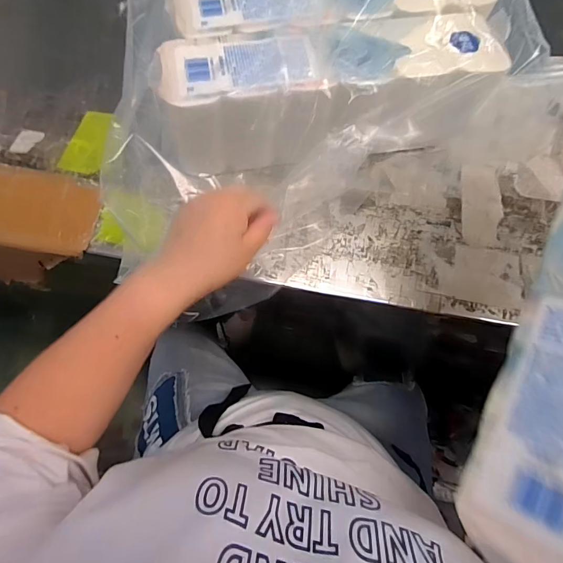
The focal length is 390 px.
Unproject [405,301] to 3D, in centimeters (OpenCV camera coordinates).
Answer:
(14.9, 2.4, 48.6)

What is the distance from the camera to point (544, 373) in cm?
27.9

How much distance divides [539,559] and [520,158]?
47.0 centimetres

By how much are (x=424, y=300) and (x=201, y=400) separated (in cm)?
34.9

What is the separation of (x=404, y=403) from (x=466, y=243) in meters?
0.32

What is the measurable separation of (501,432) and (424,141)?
14.04 inches

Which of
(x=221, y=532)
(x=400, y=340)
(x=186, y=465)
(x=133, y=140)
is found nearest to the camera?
(x=221, y=532)

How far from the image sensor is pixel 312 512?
11.47 inches

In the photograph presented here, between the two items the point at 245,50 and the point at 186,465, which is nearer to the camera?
the point at 186,465

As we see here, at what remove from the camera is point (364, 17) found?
0.45m

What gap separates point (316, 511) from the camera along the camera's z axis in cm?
29.2

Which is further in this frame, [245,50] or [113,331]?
[245,50]

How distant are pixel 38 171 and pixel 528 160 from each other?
66.0cm

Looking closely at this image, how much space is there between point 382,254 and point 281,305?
2.250ft

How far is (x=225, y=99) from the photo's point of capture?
39.9cm

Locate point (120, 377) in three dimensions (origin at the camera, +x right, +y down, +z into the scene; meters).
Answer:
(-0.142, 0.084, 0.340)

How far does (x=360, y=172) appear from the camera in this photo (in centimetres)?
52.5

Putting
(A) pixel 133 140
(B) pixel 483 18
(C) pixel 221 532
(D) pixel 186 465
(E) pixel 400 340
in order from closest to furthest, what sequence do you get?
1. (C) pixel 221 532
2. (D) pixel 186 465
3. (A) pixel 133 140
4. (B) pixel 483 18
5. (E) pixel 400 340

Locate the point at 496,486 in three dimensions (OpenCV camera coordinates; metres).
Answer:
(0.145, 0.139, 0.282)

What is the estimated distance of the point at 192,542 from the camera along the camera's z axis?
0.803ft

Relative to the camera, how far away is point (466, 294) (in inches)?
19.37

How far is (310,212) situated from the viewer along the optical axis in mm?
507

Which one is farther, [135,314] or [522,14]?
[522,14]
